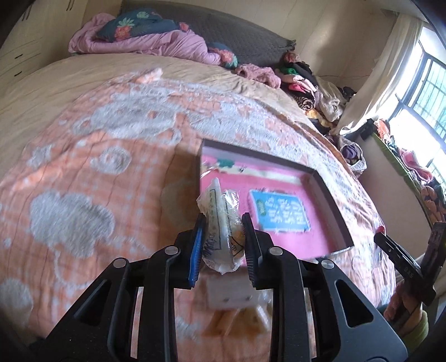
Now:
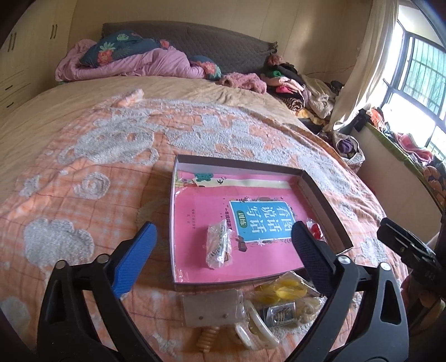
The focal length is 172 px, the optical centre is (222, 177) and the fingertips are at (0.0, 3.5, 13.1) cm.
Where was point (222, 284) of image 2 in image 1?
[244, 268]
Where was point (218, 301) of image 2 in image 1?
[243, 284]
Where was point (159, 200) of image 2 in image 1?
[183, 182]
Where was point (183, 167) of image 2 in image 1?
[206, 151]
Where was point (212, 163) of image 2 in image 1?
[235, 151]
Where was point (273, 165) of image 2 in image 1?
[288, 160]
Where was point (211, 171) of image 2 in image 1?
[232, 159]
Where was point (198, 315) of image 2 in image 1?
[223, 297]
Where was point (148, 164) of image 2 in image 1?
[171, 144]
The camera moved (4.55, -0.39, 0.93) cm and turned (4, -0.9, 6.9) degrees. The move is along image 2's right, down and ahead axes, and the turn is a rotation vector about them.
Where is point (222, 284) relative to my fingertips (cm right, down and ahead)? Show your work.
Match in image 1: (244, 268)
Lens distortion: too large to triangulate
Estimated depth ≈ 16.9 cm
Right of the camera ≈ 0.0 cm
Down from the camera ≈ 12.2 cm
From the fingertips = (right, down, depth) - fingertips = (0.0, 12.2, 16.9) - (0.0, 3.5, 13.1) = (0.0, 8.7, 3.8) cm
If I closed now, would that point be between the fingertips? no
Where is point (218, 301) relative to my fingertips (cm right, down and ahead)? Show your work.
Match in image 1: (243, 284)
Lens distortion: too large to triangulate
Estimated depth ≈ 14.8 cm
Right of the camera ≈ -0.5 cm
Down from the camera ≈ 13.2 cm
From the fingertips = (right, down, depth) - fingertips = (-0.5, 13.2, 14.8) - (0.0, 3.5, 13.1) = (-0.5, 9.7, 1.7) cm
If I closed now, would that point be between the fingertips? no
